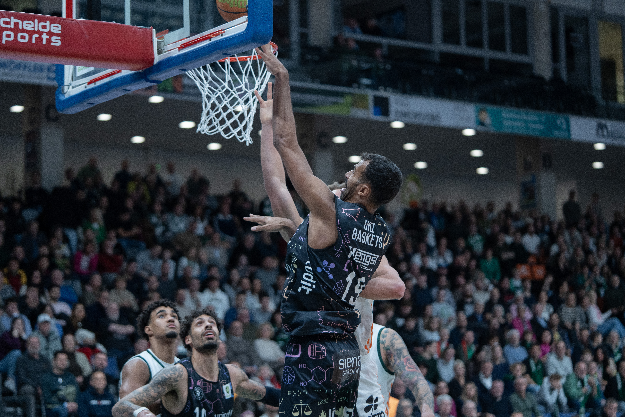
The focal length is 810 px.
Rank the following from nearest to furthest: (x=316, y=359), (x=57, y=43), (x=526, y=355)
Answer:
1. (x=316, y=359)
2. (x=57, y=43)
3. (x=526, y=355)

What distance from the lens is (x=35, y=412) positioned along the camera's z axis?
10.1m

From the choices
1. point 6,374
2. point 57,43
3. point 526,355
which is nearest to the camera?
point 57,43

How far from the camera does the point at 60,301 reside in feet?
40.1

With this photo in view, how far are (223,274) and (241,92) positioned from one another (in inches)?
349

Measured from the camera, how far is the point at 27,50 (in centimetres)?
506

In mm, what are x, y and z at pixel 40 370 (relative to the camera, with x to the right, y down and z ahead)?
(-3525, 2092, 10422)

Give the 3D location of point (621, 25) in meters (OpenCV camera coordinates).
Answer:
(9.50, -5.61, 24.77)

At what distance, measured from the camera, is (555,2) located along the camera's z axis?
78.1 feet

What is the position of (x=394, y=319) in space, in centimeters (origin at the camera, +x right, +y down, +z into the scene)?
(149, 202, 1464)

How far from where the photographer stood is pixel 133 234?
1491cm

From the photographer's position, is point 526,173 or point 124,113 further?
point 526,173

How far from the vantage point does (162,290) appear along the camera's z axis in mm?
12938

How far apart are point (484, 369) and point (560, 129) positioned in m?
9.69

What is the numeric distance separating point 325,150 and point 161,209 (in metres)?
5.33

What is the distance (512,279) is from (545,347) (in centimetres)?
245

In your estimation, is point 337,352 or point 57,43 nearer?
point 337,352

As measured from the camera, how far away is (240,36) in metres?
4.68

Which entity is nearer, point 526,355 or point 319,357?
point 319,357

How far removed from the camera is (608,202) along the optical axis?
2811 centimetres

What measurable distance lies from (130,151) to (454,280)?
32.2 feet

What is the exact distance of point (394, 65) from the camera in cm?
1919

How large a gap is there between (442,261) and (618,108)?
333 inches
